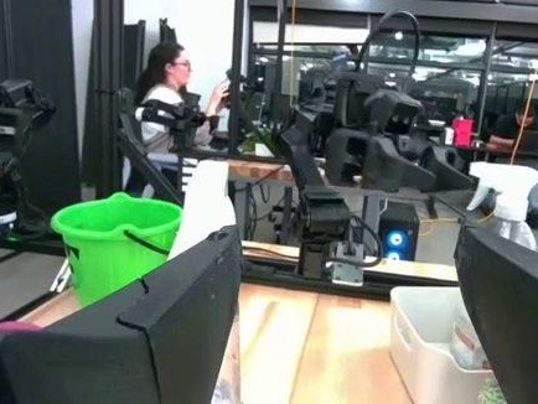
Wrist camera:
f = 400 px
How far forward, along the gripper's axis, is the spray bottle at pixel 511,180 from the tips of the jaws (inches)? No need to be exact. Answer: around 12 inches
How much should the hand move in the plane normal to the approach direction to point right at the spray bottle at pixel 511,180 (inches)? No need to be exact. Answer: 8 inches right, 4 inches down
